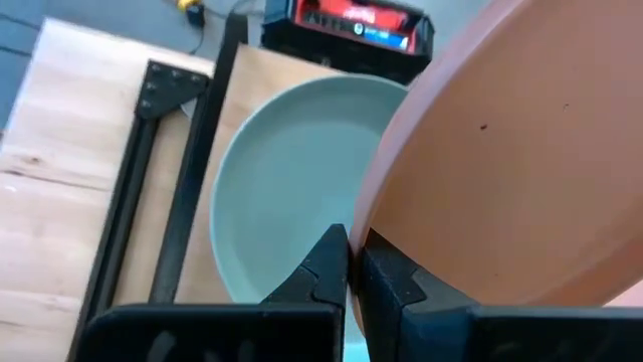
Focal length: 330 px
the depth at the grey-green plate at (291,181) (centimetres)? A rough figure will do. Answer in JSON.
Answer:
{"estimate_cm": 22}
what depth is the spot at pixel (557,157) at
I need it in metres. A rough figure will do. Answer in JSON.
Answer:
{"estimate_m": 0.12}
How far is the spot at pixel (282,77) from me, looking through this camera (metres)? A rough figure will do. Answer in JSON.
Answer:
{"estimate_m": 0.24}
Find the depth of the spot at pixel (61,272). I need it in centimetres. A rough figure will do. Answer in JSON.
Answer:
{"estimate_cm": 31}
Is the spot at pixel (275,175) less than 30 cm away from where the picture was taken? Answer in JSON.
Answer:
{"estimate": true}
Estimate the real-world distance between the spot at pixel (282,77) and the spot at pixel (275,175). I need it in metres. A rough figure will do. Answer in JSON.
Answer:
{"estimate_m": 0.08}
